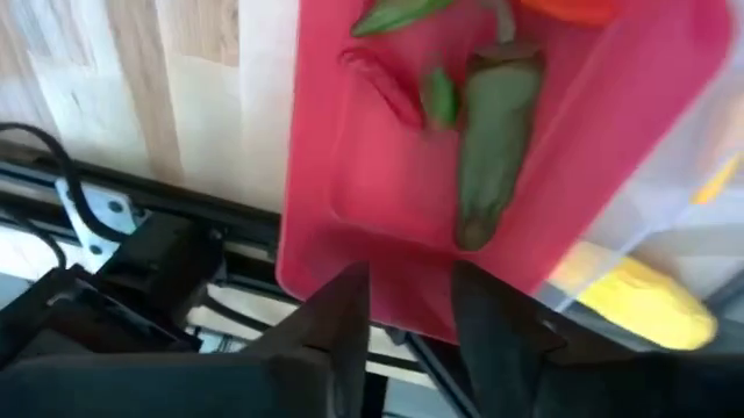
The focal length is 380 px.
To place the red chili at (384, 86) at the red basket at (384, 174), would a person move it down or up in the picture? -> Down
Moving forward 6 cm, would the gripper's fingertips stop short of the red chili at (384, 86)? -> Yes
